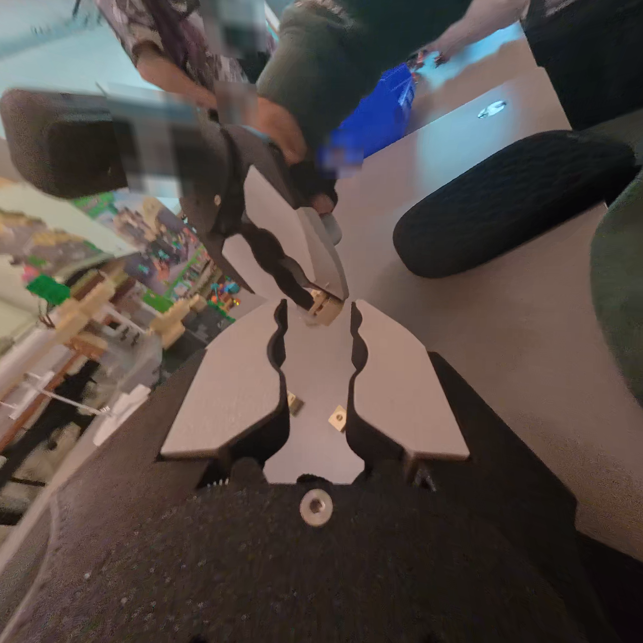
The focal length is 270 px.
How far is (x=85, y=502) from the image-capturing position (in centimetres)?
5.2

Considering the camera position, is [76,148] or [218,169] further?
[218,169]

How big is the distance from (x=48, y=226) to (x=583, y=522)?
0.630 metres

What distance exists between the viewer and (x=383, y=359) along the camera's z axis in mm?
89

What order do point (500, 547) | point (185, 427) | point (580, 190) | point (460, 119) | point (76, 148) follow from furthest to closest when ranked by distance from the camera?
point (460, 119)
point (580, 190)
point (76, 148)
point (185, 427)
point (500, 547)

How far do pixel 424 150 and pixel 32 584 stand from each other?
2.567 ft

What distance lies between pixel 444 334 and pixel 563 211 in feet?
0.439

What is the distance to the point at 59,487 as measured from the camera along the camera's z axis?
43.2 centimetres

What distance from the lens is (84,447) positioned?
19.03 inches

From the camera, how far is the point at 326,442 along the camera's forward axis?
0.218 metres

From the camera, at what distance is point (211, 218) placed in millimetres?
185

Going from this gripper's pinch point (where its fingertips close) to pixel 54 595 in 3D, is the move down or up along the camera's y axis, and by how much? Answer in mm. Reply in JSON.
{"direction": "down", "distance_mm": 51}

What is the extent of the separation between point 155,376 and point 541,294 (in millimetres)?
359

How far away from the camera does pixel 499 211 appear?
23.5cm

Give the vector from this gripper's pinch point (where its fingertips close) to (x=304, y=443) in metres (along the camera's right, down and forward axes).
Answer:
(-0.013, 0.113, 0.085)

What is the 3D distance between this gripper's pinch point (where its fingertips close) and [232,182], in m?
0.097

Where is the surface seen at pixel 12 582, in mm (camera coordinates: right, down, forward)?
(-404, 341, 353)

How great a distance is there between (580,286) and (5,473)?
204.8 cm

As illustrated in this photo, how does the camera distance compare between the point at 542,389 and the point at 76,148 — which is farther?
the point at 542,389

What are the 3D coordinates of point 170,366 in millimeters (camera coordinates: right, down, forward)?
(-183, 54, 328)

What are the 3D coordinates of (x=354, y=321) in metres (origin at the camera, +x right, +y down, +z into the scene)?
(0.014, 0.000, 0.116)

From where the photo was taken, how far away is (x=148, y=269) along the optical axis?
56.4 centimetres

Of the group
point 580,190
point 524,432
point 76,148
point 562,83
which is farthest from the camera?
point 562,83

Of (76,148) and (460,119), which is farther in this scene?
(460,119)

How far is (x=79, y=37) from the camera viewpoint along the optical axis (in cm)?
395.4

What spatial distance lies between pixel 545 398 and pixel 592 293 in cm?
7.4

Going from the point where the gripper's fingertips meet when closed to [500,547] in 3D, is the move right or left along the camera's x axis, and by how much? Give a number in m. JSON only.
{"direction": "right", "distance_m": 0.031}
